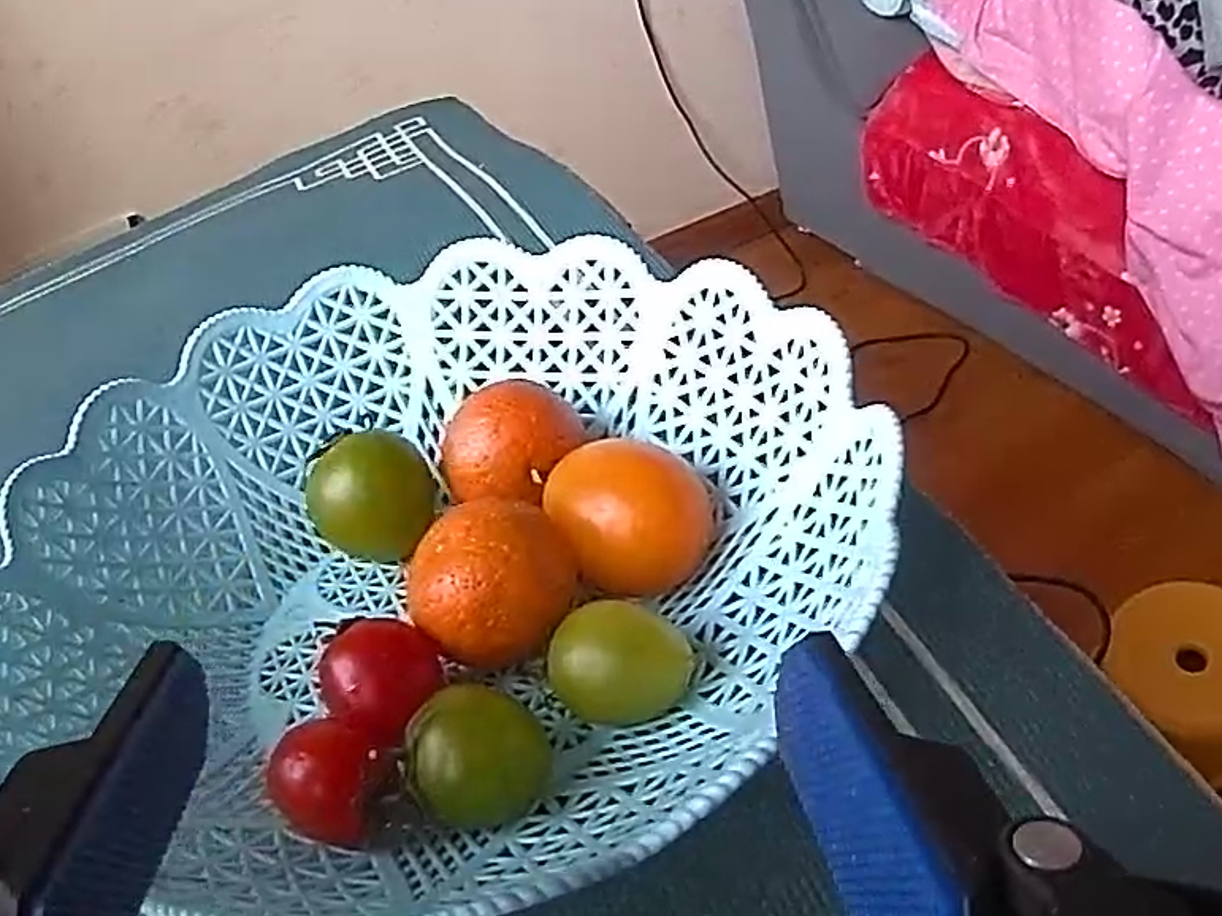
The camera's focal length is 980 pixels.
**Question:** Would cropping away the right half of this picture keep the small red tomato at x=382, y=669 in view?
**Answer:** yes

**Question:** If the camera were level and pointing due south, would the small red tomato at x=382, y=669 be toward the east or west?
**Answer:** east

